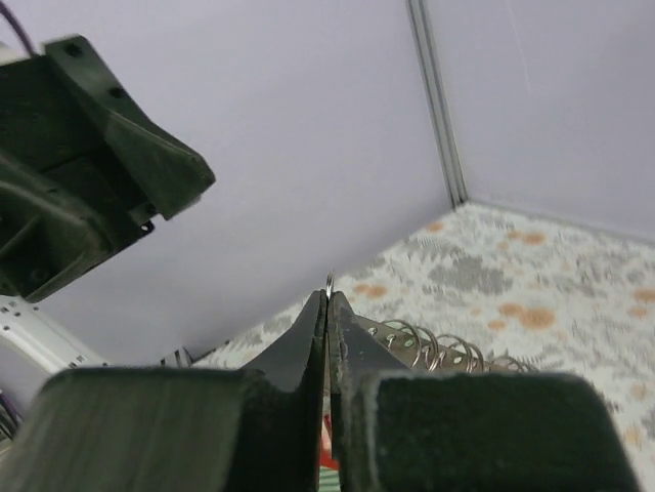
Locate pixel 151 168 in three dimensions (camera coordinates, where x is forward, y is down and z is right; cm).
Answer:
(18.1, -3.7, -8.2)

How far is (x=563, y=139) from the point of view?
692mm

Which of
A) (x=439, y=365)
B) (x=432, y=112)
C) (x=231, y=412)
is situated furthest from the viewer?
(x=432, y=112)

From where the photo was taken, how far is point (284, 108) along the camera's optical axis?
30.07 inches

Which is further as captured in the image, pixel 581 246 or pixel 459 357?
pixel 581 246

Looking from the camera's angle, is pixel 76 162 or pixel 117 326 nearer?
pixel 76 162

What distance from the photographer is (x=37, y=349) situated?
17.50 inches

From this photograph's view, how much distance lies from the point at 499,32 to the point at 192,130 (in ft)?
1.860

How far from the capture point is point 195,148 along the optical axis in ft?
2.350

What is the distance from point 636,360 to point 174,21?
809mm

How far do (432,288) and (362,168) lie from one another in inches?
12.52

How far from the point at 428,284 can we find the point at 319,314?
0.626 meters

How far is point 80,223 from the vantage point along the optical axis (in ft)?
0.428

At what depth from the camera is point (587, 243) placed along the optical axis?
670 millimetres

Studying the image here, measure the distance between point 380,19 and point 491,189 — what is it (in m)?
0.432

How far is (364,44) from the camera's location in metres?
0.797

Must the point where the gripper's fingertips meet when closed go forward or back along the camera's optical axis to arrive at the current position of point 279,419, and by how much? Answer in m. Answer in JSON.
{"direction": "back", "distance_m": 0.106}

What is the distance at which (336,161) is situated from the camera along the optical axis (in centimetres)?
84.3

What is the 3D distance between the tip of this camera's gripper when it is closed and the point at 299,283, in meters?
0.742

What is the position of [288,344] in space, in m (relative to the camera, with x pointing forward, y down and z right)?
(0.094, 0.022, -0.010)

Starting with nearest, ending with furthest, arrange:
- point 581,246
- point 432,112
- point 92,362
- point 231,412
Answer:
point 231,412
point 92,362
point 581,246
point 432,112

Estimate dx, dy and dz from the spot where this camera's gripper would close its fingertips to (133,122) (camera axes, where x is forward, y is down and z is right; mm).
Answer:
(26, -75, -87)

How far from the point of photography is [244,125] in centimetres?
74.1

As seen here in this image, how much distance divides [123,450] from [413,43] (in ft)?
3.116

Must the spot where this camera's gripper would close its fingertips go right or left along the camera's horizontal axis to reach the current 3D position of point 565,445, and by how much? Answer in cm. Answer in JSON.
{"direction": "right", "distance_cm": 1.9}

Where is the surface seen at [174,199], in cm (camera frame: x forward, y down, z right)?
(18.5, -2.4, -7.2)
